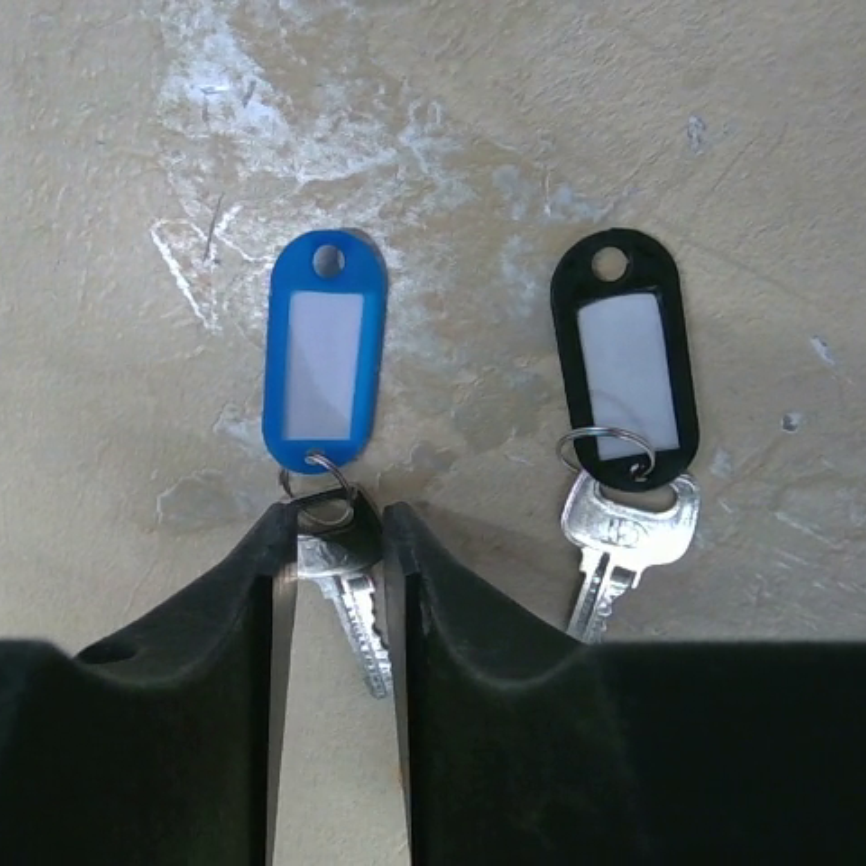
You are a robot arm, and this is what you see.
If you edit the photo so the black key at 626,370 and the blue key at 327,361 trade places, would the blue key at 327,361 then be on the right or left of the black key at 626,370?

Right.

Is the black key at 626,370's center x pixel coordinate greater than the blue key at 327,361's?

Yes.

